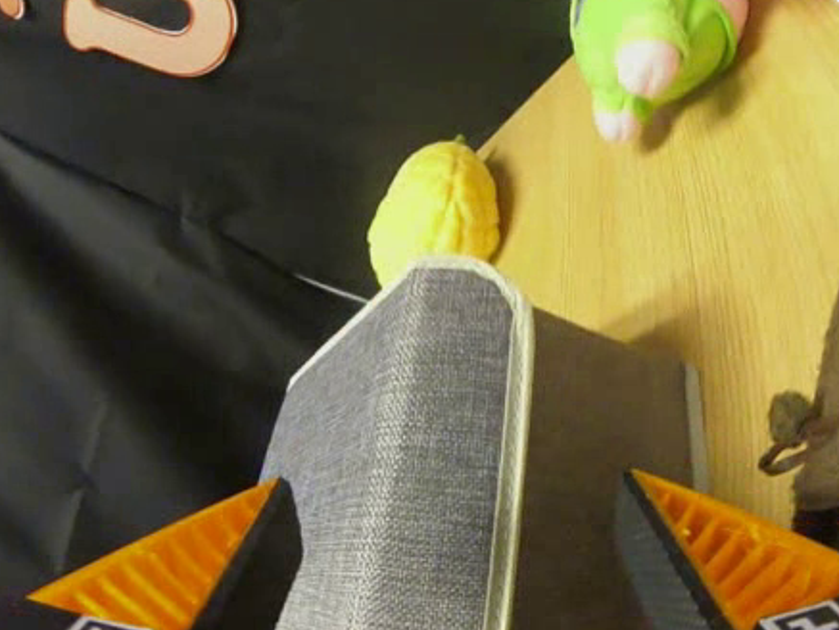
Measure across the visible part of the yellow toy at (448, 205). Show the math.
Real size ≈ 14.2 cm
Endpoints: (368, 224), (497, 194)
Apparent size = √((497 − 368)² + (224 − 194)²) = 132 px
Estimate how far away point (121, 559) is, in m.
0.096
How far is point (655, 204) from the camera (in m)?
0.446
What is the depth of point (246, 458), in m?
1.030
